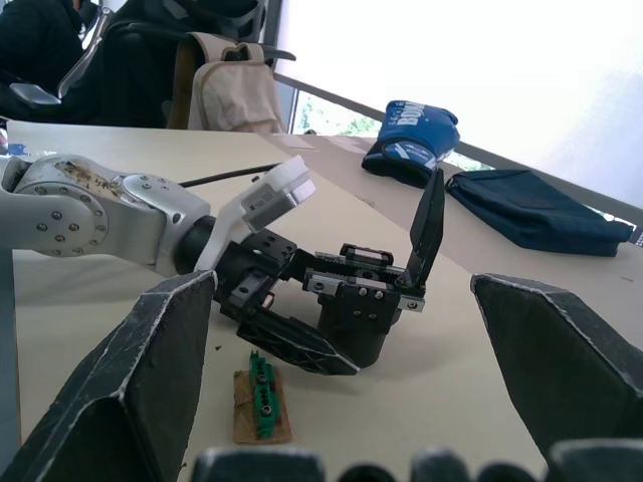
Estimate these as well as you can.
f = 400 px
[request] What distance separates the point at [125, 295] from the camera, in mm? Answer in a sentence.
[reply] It's about 278 millimetres away.
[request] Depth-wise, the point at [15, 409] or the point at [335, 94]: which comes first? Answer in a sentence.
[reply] It's the point at [15, 409].
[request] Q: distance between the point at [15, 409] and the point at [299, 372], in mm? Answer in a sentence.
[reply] I get 147 millimetres.
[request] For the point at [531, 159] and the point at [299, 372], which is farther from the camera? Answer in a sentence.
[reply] The more distant is the point at [531, 159].
